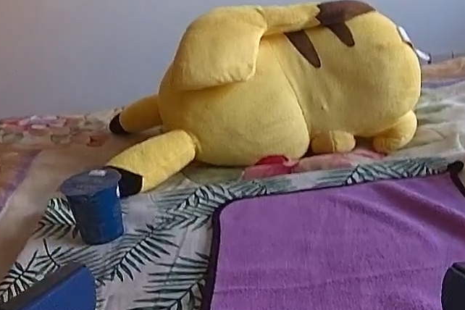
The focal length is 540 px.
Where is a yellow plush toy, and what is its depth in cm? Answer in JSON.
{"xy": [257, 83], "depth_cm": 72.4}
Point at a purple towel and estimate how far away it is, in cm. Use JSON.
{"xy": [321, 299], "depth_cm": 42.5}
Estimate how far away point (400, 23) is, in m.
1.747
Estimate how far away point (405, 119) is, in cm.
77.9
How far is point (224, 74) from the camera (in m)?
0.698
